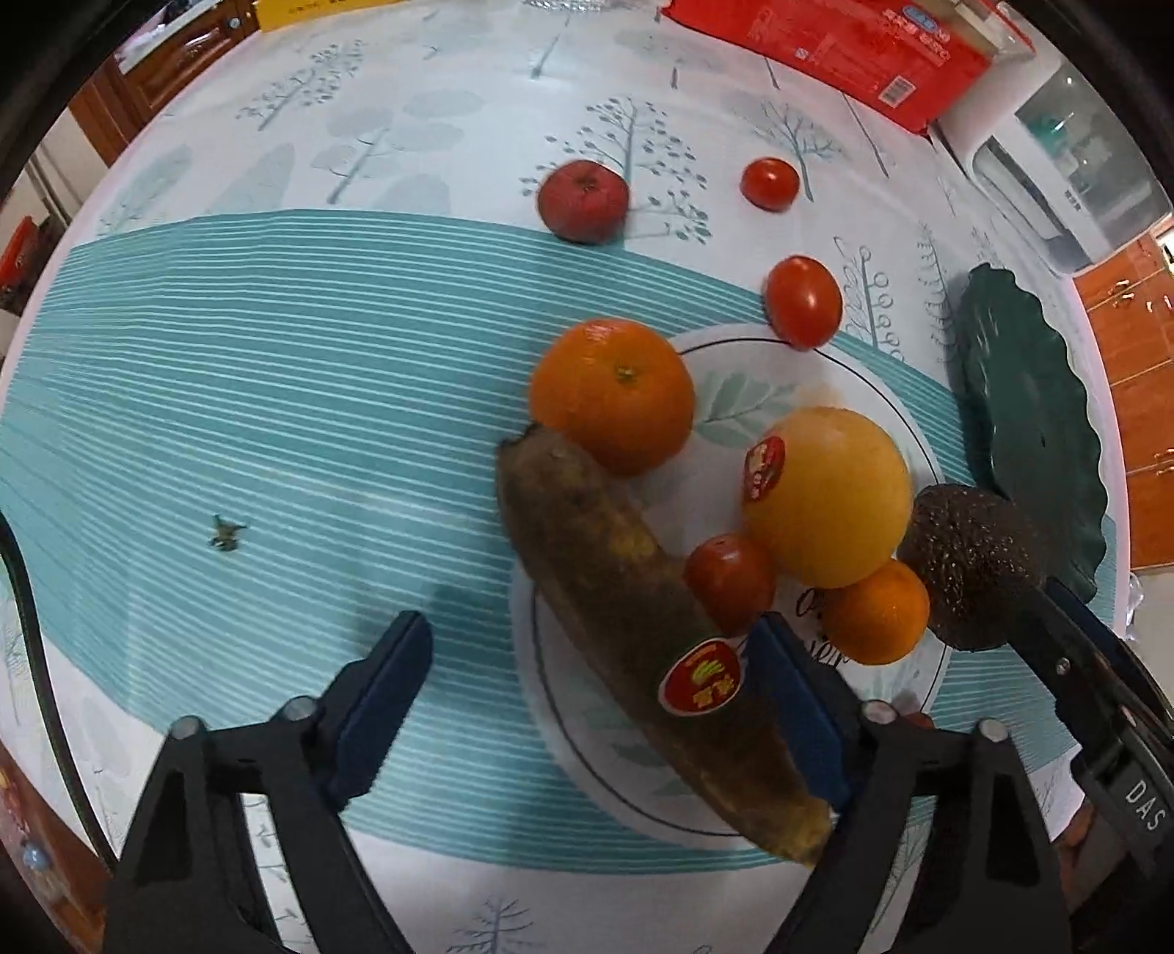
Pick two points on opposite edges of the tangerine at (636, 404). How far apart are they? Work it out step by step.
True size ≈ 4.4 cm
Endpoints: (552, 345), (686, 440)
Size in pixels = √((686 - 552)² + (440 - 345)²) = 164 px
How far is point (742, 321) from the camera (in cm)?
15.9
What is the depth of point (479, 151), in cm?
15.7
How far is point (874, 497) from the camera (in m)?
0.10
